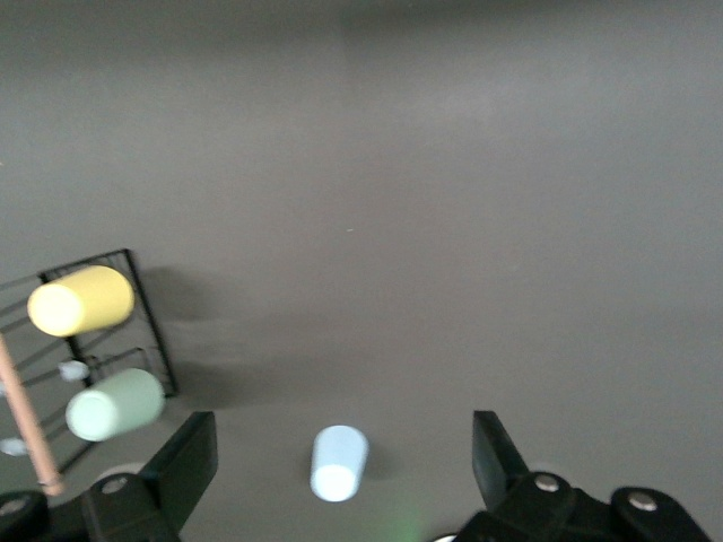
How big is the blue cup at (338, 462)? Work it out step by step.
Physical size ≈ 10.5 cm
Edges: (333, 501), (344, 425)
Apparent size = √((344 − 333)² + (501 − 425)²) = 77 px
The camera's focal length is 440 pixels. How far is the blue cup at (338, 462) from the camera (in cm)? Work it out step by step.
Distance = focal length × physical size / apparent size = 440 × 10.5 / 77 = 60.0 cm
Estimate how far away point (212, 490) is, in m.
0.686
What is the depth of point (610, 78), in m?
0.530
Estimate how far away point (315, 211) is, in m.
0.580
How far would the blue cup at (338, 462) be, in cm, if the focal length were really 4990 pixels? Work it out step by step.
Distance = focal length × physical size / apparent size = 4990 × 10.5 / 77 = 680.5 cm
